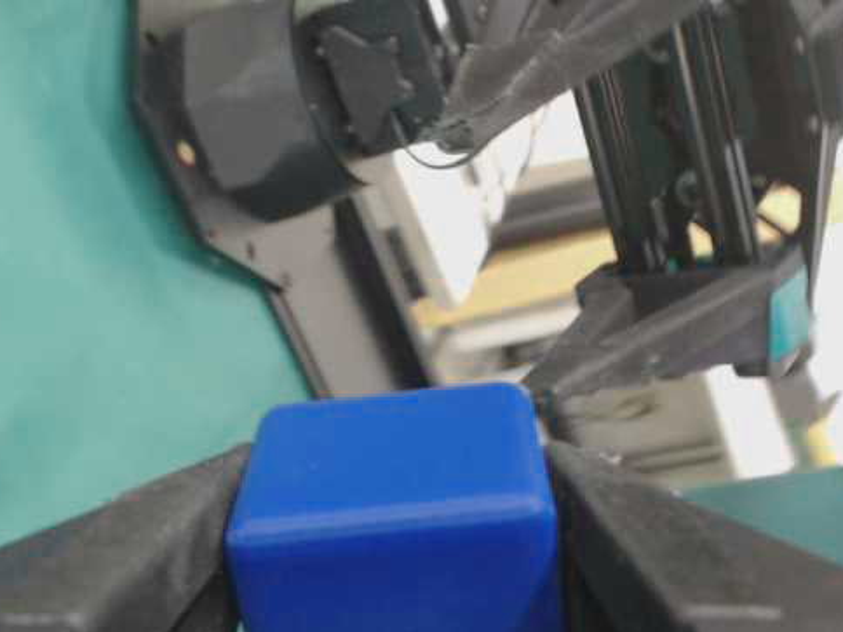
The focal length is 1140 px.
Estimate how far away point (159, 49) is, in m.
0.589
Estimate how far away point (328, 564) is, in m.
0.131
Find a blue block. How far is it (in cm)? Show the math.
Location: (392, 544)
Endpoints: (238, 593), (555, 564)
Apparent span = sqrt((555 - 238)^2 + (593 - 564)^2) = 318 px
True span: about 3.7 cm
Depth = focal length * true span / apparent span = 1140 * 3.7 / 318 = 13.3 cm
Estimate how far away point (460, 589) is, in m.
0.132
